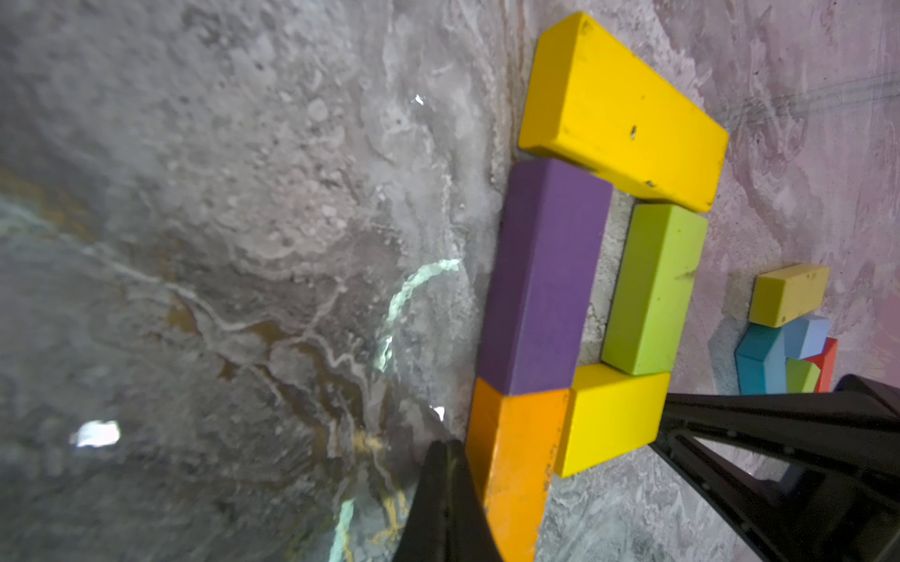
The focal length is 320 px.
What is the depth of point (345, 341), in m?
0.08
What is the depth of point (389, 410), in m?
0.09
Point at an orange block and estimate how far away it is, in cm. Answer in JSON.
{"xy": [513, 424], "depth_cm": 9.2}
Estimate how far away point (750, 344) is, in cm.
20.2
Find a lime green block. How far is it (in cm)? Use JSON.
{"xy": [667, 232], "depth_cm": 11.3}
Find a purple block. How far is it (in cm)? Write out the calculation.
Pixel: (558, 200)
Endpoints: (520, 394), (565, 162)
Span in pixels = sqrt((565 - 520)^2 + (394 - 162)^2) = 236 px
Physical span: about 6.0 cm
Depth = focal length * physical span / span in pixels = 320 * 6.0 / 236 = 8.1 cm
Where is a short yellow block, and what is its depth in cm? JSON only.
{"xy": [789, 291], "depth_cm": 19.4}
